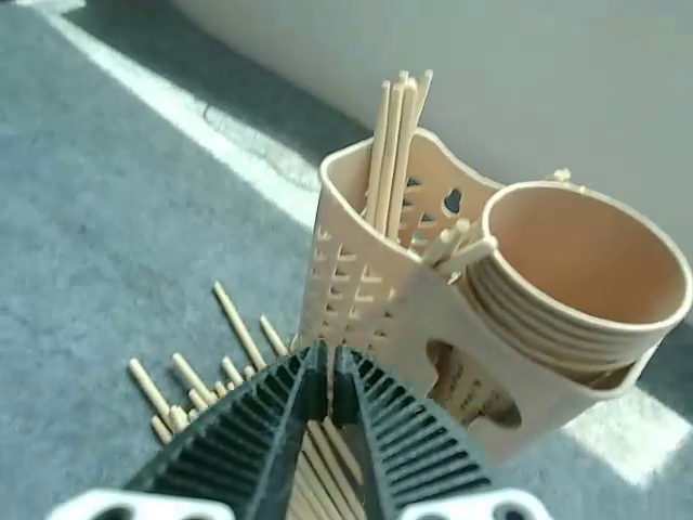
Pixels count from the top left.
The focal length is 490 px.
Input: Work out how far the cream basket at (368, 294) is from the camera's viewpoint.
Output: Roughly 22.3 centimeters.
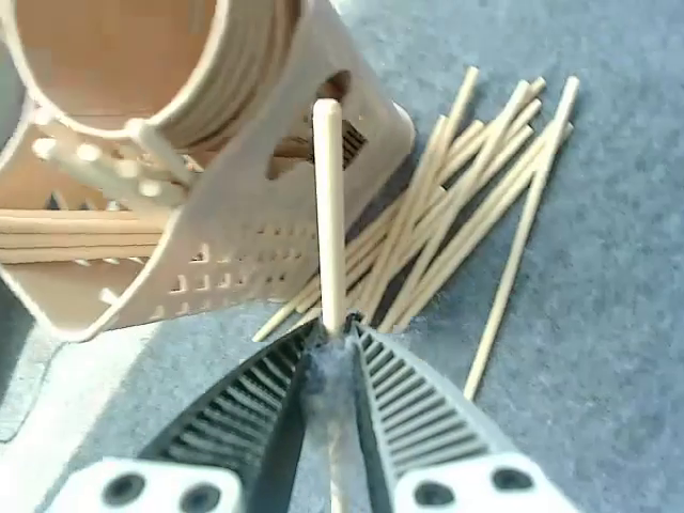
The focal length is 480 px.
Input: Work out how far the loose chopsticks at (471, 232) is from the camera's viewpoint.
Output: Roughly 27.1 centimeters.
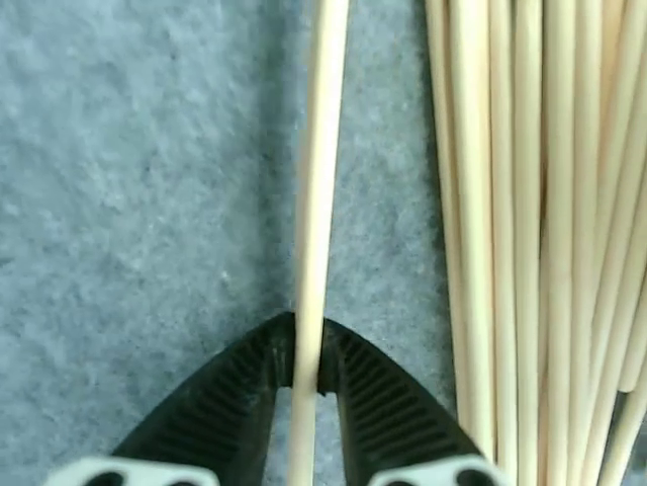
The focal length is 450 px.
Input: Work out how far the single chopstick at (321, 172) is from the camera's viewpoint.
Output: Roughly 10.0 centimeters.
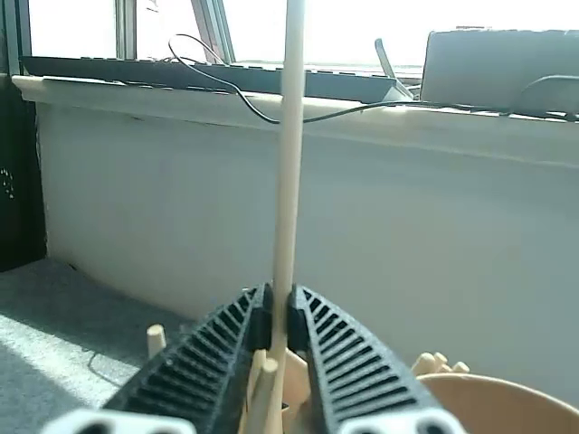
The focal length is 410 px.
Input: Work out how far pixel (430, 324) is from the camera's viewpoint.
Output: Roughly 36.9 centimeters.
